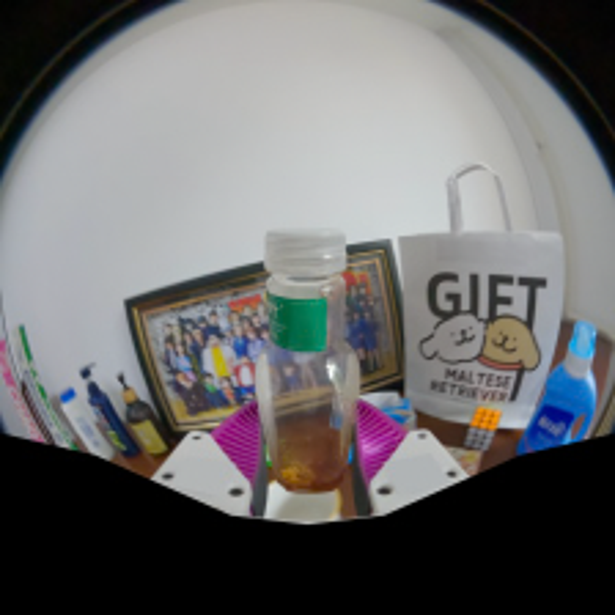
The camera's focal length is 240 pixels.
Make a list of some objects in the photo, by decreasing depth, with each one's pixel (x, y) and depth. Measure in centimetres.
framed group photo: [199, 341]; 45.5 cm
white gift bag: [481, 314]; 29.6 cm
rubik's cube: [484, 421]; 27.3 cm

